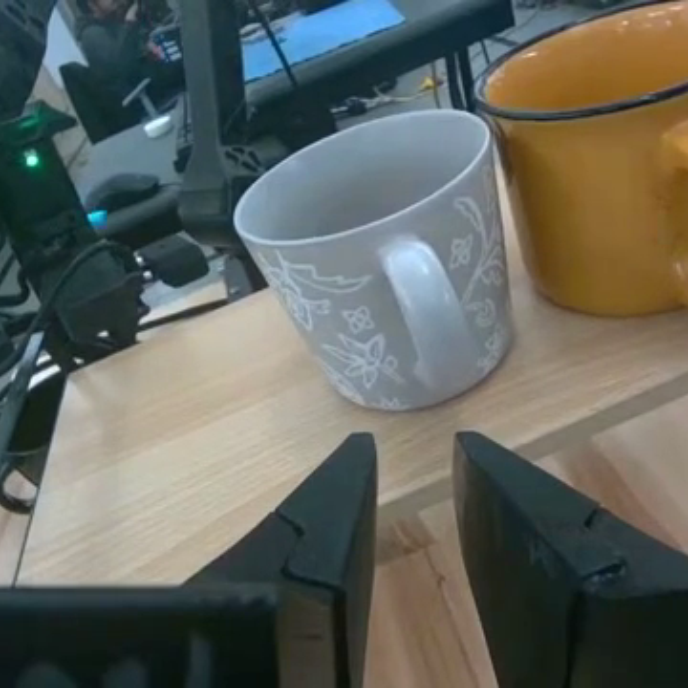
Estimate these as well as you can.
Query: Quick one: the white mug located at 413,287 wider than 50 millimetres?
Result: yes
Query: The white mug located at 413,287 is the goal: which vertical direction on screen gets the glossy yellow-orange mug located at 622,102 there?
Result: down
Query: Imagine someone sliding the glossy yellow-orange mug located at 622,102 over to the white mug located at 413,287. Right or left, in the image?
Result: left
